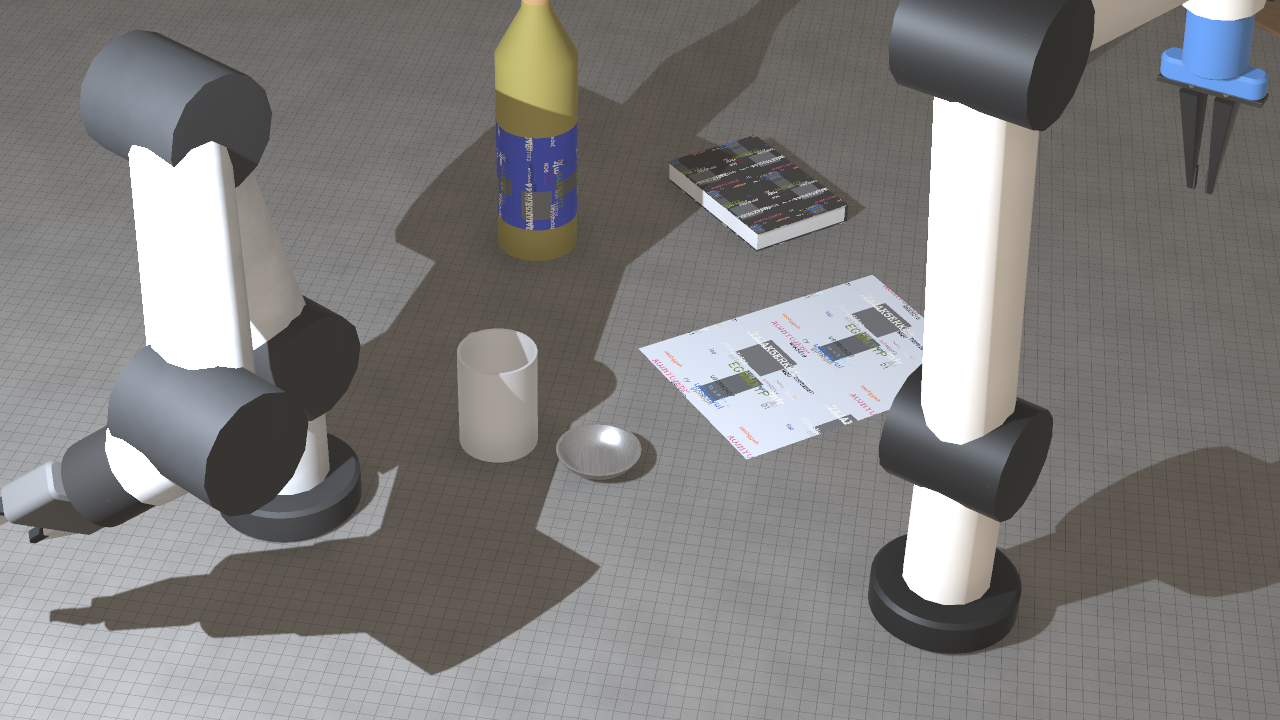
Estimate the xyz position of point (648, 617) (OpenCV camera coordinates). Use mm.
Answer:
(7, 227, 1830)

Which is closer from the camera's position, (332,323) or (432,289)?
(332,323)

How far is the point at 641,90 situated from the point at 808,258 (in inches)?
16.68

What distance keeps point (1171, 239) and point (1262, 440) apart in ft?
1.214

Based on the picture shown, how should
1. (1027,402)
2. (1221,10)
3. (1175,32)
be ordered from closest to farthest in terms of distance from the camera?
(1027,402)
(1221,10)
(1175,32)

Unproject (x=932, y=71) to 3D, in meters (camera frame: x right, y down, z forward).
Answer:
(0.205, -0.202, 1.459)

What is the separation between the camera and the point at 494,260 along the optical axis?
2290mm

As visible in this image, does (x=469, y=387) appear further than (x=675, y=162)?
No

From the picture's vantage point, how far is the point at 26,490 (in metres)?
1.607

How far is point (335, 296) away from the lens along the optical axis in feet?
7.303

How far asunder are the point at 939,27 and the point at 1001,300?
0.817ft

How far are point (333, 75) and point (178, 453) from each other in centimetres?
118.9

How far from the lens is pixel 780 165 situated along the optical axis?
2426 millimetres

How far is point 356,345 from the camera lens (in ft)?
6.069

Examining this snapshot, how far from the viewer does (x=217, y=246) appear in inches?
62.29

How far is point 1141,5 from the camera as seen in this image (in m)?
1.597

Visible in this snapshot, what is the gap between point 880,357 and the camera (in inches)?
84.96

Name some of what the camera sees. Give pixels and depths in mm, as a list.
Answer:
- book [757,192]: 2375 mm
- mug [497,394]: 1954 mm
